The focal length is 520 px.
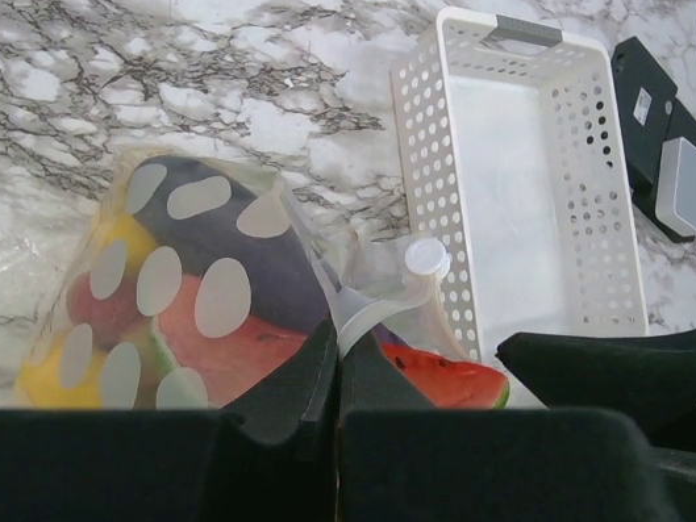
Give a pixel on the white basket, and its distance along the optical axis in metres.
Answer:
(421,187), 0.426 metres

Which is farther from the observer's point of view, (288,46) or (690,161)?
(690,161)

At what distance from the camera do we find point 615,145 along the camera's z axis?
477 mm

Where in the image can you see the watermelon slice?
(445, 381)

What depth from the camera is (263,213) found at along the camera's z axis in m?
0.211

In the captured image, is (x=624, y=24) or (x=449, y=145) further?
(x=624, y=24)

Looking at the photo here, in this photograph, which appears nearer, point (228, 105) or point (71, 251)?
point (71, 251)

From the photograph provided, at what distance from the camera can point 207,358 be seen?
190mm

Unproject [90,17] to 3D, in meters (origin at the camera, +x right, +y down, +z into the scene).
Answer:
(-0.173, -0.164, 0.350)

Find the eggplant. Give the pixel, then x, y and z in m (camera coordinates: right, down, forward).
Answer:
[223, 258], at (-0.048, -0.001, 0.203)

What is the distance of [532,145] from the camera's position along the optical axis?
1.746ft

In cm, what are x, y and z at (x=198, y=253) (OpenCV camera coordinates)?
(-6.0, -0.3, 20.8)

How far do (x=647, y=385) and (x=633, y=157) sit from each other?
458mm

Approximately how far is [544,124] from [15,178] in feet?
1.572

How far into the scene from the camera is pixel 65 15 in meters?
0.344

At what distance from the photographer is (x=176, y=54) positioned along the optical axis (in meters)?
0.375

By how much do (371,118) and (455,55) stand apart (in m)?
0.097

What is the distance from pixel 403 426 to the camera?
33 millimetres

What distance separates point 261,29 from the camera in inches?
16.03

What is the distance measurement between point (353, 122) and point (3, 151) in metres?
0.250
